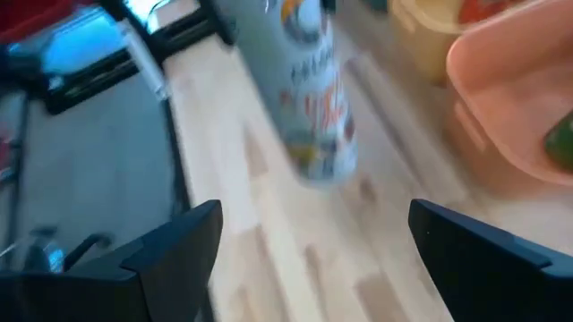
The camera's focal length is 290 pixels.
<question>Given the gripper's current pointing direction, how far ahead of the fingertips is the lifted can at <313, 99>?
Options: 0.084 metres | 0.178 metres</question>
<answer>0.084 metres</answer>
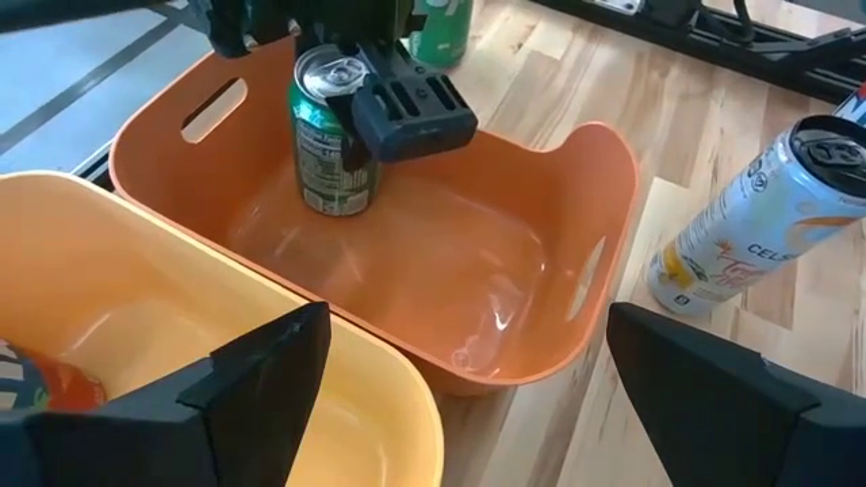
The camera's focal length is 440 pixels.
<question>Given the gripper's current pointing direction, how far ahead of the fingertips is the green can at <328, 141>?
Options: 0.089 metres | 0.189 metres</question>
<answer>0.189 metres</answer>
